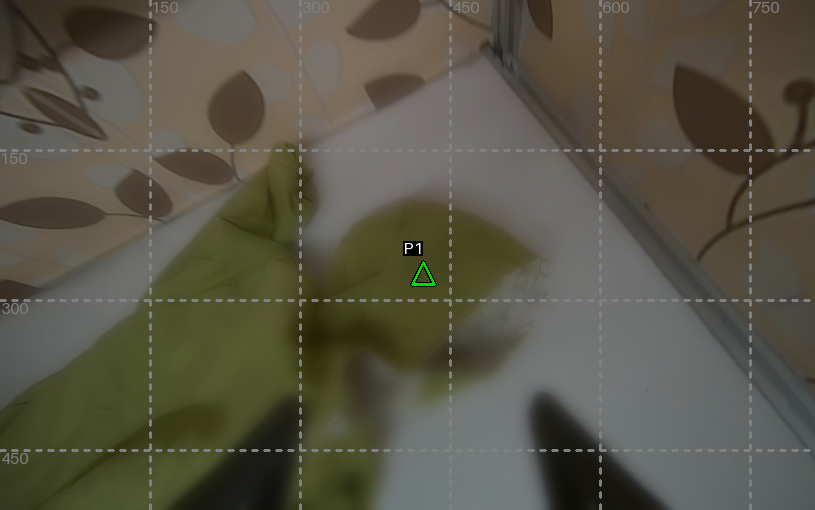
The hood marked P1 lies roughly 19.9 cm from the fingertips.
